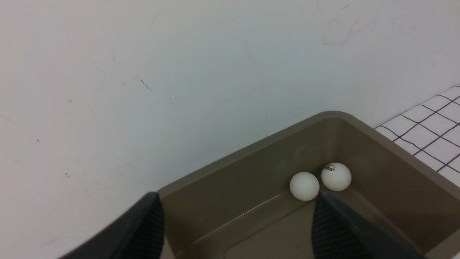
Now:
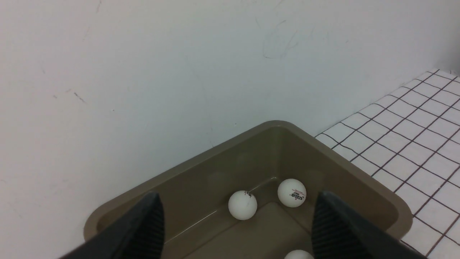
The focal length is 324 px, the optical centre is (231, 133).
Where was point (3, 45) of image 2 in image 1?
[79, 33]
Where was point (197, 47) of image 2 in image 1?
[256, 34]
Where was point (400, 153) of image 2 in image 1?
out of view
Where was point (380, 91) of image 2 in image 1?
[446, 82]
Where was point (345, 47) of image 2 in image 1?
[411, 33]
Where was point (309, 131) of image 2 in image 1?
[368, 122]
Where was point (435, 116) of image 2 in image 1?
out of view
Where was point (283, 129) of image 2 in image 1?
[340, 120]
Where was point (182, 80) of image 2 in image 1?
[240, 68]
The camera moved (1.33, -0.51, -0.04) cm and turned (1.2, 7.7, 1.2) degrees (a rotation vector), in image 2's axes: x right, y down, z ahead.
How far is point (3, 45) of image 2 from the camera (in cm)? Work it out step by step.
Same point in image 1: (79, 33)
Lens distortion: small
Without the rotation = (79, 33) rotated by (-1.2, -7.7, -1.2) degrees = (21, 37)
Parallax in x = 21 - 3 = 18 px
Pixels from centre = 21 - 231 = -210 px
Depth = (focal length * move right - pixels from centre * move ahead) / parallax = (324 * 1.33 - (-210) * (-0.04)) / 18 = (430.92 - 8.4) / 18 = 422.52 / 18 = 23.5 cm
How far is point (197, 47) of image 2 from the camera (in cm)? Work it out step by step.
Same point in image 1: (256, 34)
Lens distortion: small
Without the rotation = (256, 34) rotated by (-1.2, -7.7, -1.2) degrees = (210, 41)
Parallax in x = 210 - 197 = 13 px
Pixels from centre = 210 - 231 = -21 px
Depth = (focal length * move right - pixels from centre * move ahead) / parallax = (324 * 1.33 - (-21) * (-0.04)) / 13 = (430.92 - 0.84) / 13 = 430.08 / 13 = 33.1 cm
